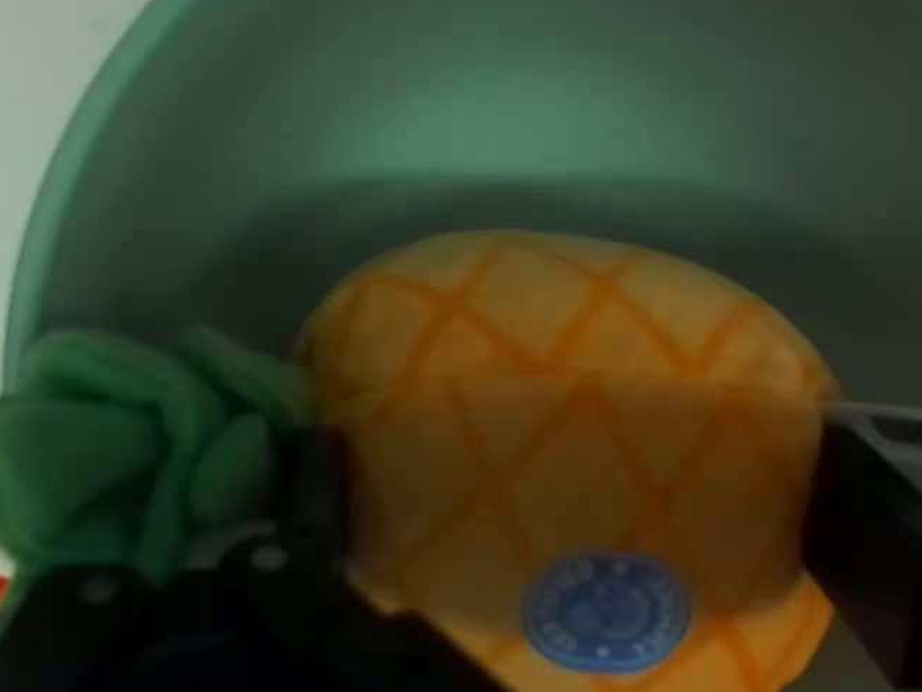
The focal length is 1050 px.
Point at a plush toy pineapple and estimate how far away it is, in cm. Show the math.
Location: (573, 395)
Edges: (358, 466), (810, 474)
Apparent size = sqrt((810 - 358)^2 + (474 - 466)^2) = 452 px
True size ≈ 6.5 cm
Distance = focal length * true size / apparent size = 1050 * 6.5 / 452 = 15.1 cm
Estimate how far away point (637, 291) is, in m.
0.15
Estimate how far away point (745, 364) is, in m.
0.15
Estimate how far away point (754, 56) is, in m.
0.19
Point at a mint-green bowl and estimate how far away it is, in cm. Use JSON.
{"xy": [694, 42], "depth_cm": 18.7}
